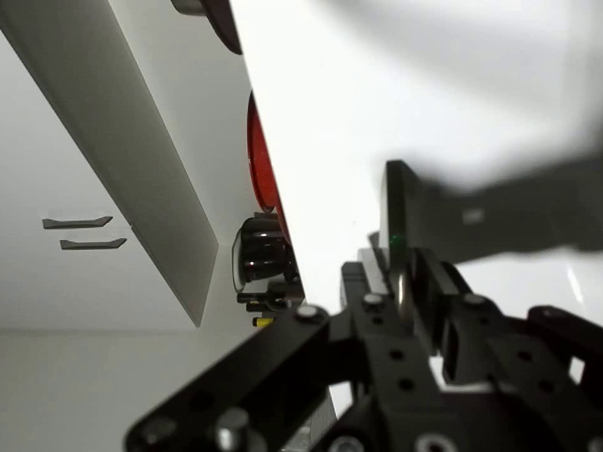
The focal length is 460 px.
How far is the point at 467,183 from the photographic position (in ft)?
0.499

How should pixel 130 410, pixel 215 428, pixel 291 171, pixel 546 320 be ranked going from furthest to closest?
1. pixel 130 410
2. pixel 291 171
3. pixel 546 320
4. pixel 215 428

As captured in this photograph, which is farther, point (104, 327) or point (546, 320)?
point (104, 327)

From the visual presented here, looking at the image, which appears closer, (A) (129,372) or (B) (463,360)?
(B) (463,360)

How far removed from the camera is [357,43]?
12.2 centimetres

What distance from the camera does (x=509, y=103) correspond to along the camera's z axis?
131mm

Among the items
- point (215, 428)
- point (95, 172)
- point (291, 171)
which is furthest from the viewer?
point (95, 172)

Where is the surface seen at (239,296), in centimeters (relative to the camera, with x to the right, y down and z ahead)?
(-18.2, 20.7, 134.9)

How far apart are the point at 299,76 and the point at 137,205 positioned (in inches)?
39.84

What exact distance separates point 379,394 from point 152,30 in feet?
3.394

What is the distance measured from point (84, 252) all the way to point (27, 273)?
0.755ft

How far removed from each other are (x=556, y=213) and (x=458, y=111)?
0.057m

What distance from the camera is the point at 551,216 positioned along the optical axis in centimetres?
15.9

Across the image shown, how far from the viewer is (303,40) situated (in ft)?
0.403

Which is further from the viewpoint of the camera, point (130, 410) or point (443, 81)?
point (130, 410)

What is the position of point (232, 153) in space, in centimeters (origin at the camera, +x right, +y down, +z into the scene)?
(-18.2, -19.3, 122.6)

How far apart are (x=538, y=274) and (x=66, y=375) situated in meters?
1.573

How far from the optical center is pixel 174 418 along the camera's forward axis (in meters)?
0.085

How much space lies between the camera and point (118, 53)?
96.3 centimetres

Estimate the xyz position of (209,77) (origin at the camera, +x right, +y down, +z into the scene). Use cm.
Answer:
(-20.8, -33.6, 104.6)

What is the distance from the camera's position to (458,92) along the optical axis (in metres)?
0.130

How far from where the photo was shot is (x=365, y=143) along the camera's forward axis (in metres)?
0.144
